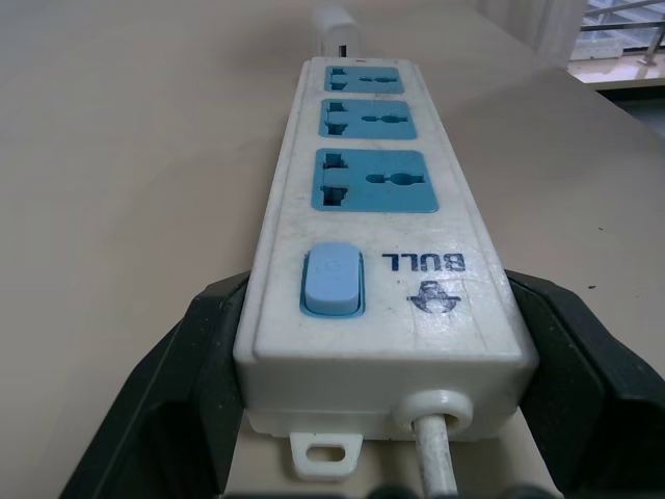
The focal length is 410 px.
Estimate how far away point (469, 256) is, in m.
0.09
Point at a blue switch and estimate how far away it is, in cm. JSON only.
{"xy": [334, 272], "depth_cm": 8.3}
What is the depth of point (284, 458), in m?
0.09
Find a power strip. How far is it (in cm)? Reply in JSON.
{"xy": [381, 322], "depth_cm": 7.8}
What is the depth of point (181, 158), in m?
0.19
